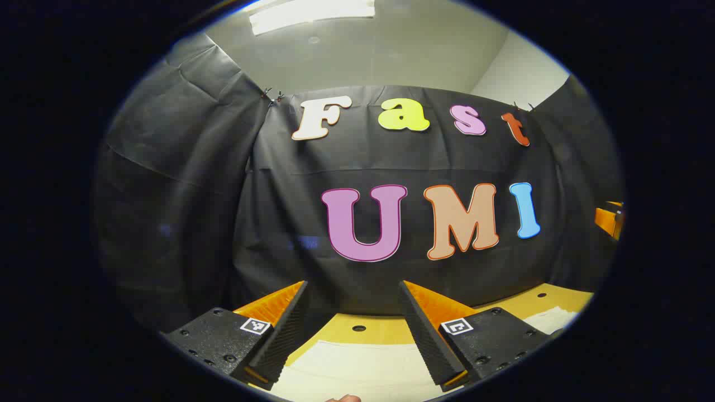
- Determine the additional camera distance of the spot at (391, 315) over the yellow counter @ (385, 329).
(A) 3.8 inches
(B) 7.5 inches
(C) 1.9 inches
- (A)
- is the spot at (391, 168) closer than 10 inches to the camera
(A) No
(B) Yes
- (A)
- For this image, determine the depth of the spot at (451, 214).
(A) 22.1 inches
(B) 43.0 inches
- (A)
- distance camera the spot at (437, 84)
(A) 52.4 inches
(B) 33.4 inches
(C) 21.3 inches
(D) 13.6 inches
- (A)
